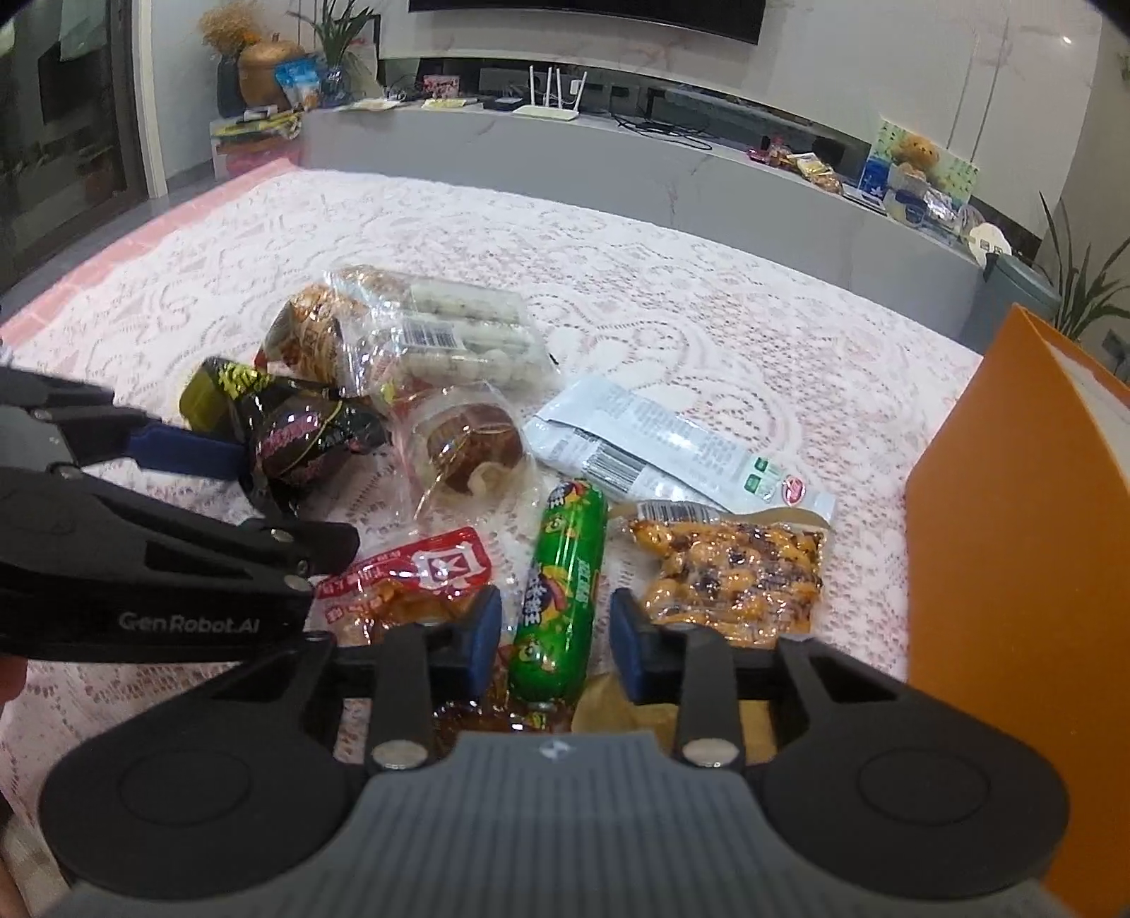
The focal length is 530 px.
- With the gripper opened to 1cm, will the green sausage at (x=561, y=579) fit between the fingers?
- No
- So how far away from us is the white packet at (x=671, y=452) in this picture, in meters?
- About 0.218m
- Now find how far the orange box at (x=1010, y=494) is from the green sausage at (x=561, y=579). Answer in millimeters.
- About 162mm
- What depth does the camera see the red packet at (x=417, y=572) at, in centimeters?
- About 17.5cm
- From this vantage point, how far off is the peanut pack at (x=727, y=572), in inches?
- About 6.5in
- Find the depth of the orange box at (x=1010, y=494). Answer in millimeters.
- About 136mm
